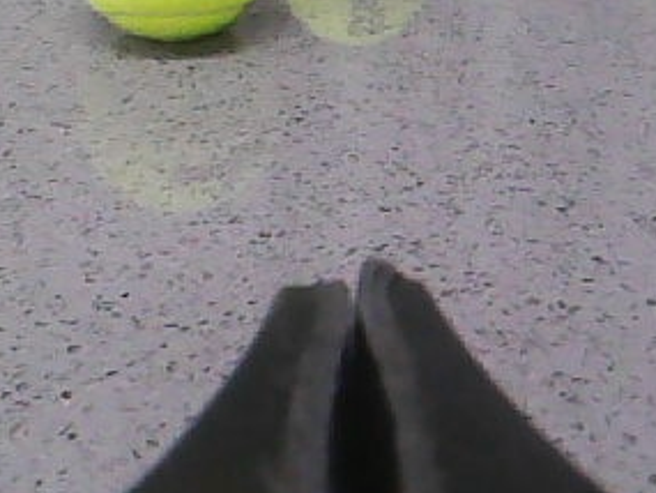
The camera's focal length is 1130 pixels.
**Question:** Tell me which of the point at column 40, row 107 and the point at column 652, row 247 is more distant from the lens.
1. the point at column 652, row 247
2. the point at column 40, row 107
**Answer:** 2. the point at column 40, row 107

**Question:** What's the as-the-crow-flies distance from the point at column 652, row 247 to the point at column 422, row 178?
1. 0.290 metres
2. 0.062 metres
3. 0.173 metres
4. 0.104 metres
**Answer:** 2. 0.062 metres

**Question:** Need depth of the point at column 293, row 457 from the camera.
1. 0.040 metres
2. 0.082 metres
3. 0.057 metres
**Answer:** 2. 0.082 metres

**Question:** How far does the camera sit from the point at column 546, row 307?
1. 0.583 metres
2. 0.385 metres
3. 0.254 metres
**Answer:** 3. 0.254 metres

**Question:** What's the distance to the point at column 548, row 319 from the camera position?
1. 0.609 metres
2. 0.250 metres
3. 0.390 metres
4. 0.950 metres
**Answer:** 2. 0.250 metres

